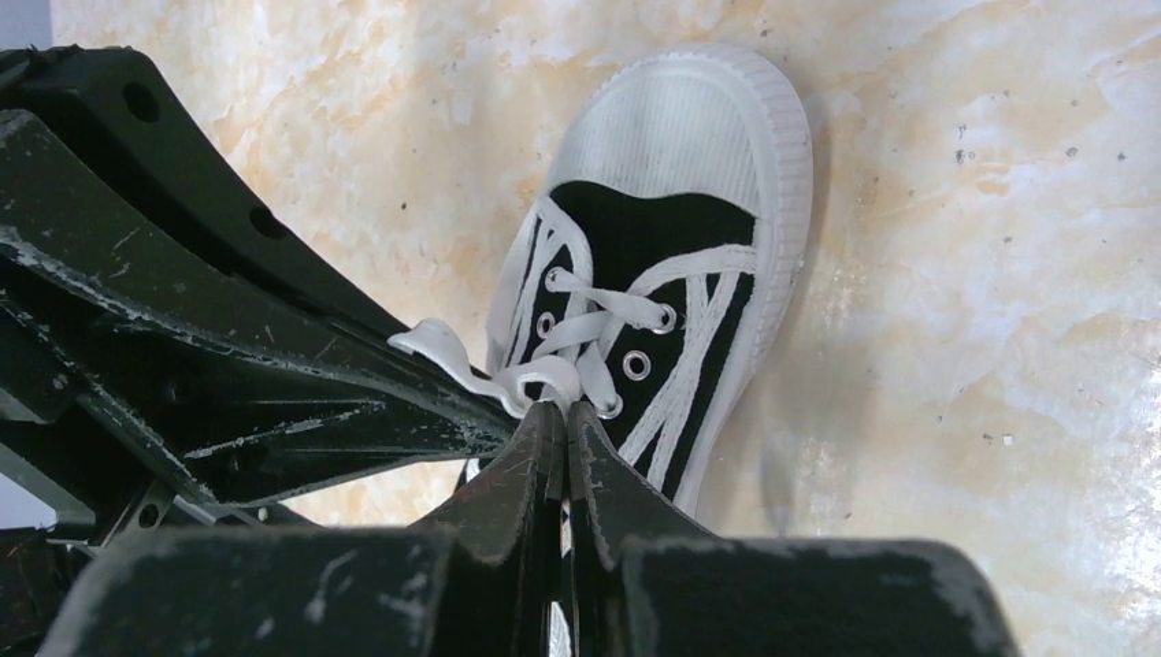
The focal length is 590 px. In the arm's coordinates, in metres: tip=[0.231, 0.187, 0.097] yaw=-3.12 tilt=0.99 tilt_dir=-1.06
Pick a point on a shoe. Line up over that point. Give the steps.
Shoe: pixel (651, 266)
Spot straight below the gripper: (624, 400)
Gap right in the image ≈ 0.006 m
Gap up in the image ≈ 0.040 m
Image right, in the arm's axes = (cos(yaw), sin(yaw)) = (cos(-3.12), sin(-3.12)) = (-1.000, -0.022)
Image up, in the arm's axes = (-sin(yaw), cos(yaw)) = (0.022, -1.000)
Move = gap right × image right + gap up × image up = 0.006 × (-1.000, -0.022) + 0.040 × (0.022, -1.000) = (-0.005, -0.040) m
Target = tip + move = (0.231, 0.187) + (-0.005, -0.040) = (0.226, 0.147) m
Length of the move = √((-0.005)² + (-0.040)²) = 0.040 m
Lined up already (within 0.02 m)? 0.040 ≥ 0.02, so no
